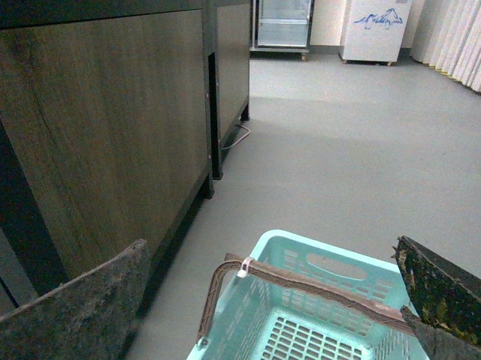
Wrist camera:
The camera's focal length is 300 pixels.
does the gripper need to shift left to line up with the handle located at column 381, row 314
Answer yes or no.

No

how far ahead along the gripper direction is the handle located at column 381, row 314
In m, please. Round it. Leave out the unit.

0.12

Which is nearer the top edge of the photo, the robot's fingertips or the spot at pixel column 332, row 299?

The robot's fingertips

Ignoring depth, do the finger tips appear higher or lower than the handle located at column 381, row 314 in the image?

Higher

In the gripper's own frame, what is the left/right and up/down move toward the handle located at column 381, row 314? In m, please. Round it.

right by 0.14, down by 0.20

